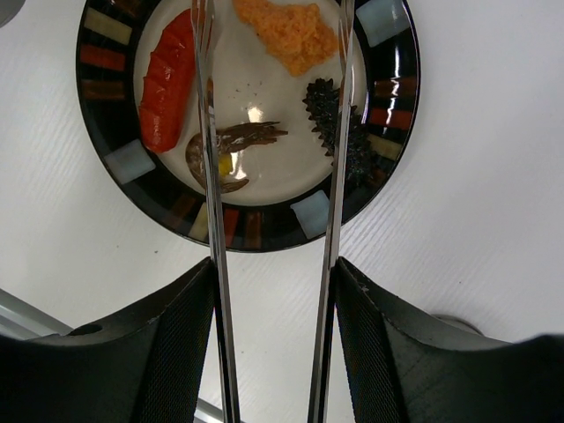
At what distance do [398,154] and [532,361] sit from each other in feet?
0.688

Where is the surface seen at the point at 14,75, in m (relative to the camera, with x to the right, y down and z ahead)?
(-0.195, -0.101, 0.249)

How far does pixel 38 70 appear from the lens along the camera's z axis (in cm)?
24.7

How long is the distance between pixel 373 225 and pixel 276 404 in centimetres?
19.0

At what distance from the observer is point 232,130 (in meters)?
0.241

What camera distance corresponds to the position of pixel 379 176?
238 mm

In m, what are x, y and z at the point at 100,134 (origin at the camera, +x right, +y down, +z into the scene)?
(-0.123, -0.054, 0.232)

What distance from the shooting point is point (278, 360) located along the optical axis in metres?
0.305

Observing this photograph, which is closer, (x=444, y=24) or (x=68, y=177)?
(x=444, y=24)

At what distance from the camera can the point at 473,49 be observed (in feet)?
0.781

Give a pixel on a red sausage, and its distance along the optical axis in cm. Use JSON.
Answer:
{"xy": [167, 79], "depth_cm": 21.7}

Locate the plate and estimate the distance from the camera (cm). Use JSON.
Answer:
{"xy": [92, 88], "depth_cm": 22.6}

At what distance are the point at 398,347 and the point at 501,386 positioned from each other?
26 millimetres

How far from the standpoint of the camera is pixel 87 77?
0.223 metres

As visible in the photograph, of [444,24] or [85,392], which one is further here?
[444,24]

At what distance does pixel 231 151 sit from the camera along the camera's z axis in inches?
9.65

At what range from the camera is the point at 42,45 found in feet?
0.798

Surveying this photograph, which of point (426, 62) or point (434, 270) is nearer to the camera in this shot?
point (426, 62)

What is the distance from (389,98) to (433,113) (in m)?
0.043
